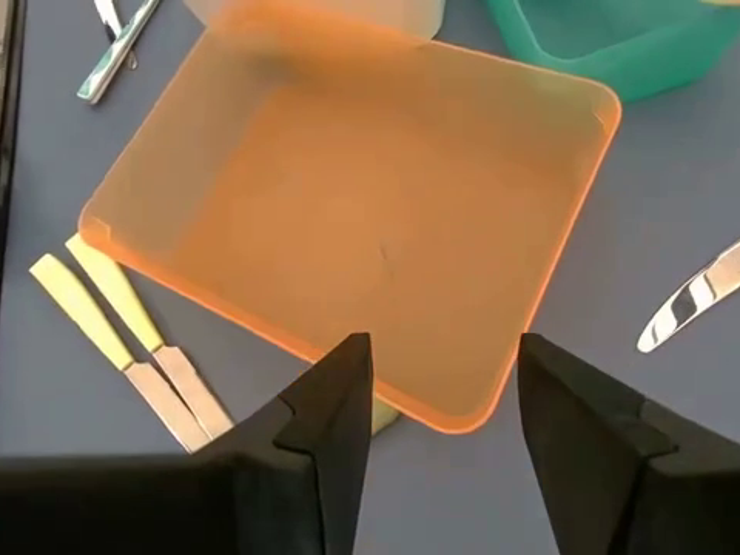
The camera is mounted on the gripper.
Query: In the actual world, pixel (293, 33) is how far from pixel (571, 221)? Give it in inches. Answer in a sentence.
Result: The direct distance between pixel (293, 33) and pixel (571, 221) works out to 8.9in.
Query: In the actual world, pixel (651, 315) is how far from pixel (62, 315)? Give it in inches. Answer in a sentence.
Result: The direct distance between pixel (651, 315) and pixel (62, 315) works out to 15.2in.
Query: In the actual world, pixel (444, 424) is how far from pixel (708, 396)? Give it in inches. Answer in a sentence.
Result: The direct distance between pixel (444, 424) and pixel (708, 396) works out to 5.6in.
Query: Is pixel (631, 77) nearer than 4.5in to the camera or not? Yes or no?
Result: no
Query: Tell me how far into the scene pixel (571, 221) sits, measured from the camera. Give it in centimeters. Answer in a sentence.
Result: Pixel (571, 221) appears at a camera distance of 22.9cm.
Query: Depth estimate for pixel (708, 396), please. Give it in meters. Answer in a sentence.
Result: The camera sees pixel (708, 396) at a depth of 0.244m.
